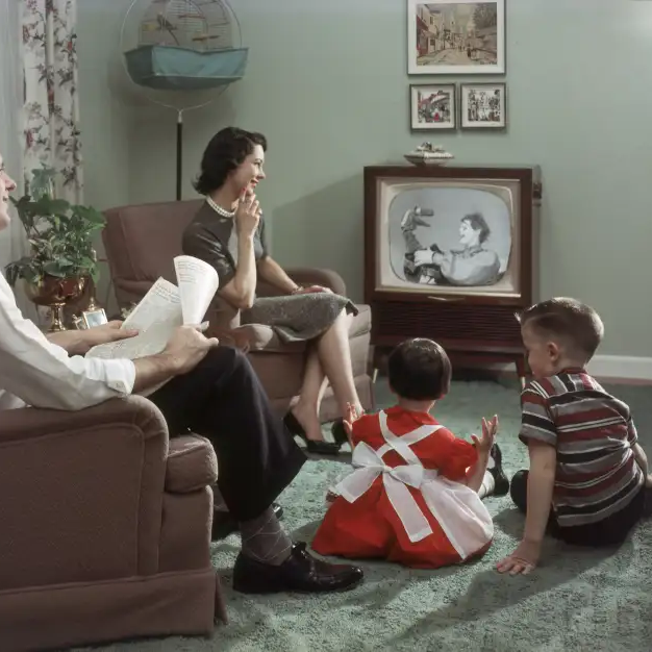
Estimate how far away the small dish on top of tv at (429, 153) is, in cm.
415.2
